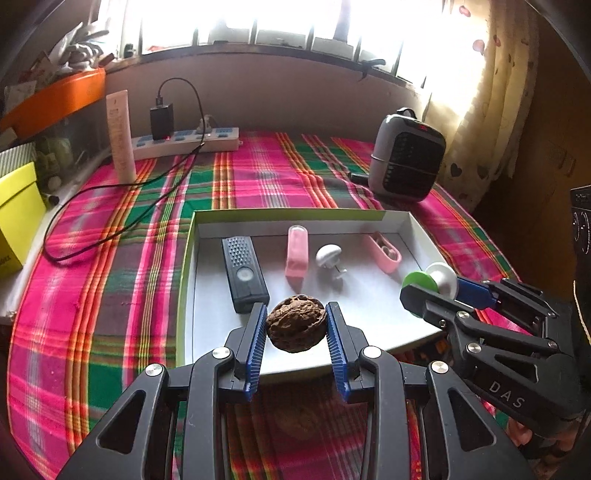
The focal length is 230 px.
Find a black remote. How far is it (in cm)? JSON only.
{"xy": [243, 268], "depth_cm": 17.1}
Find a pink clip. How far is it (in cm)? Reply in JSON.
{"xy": [382, 250], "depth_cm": 21.8}
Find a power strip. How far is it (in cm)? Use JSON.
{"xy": [183, 142], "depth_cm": 33.5}
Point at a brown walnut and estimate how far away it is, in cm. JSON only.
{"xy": [296, 324], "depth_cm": 10.3}
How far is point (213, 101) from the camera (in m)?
0.42
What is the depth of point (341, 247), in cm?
23.5
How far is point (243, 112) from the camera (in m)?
0.46
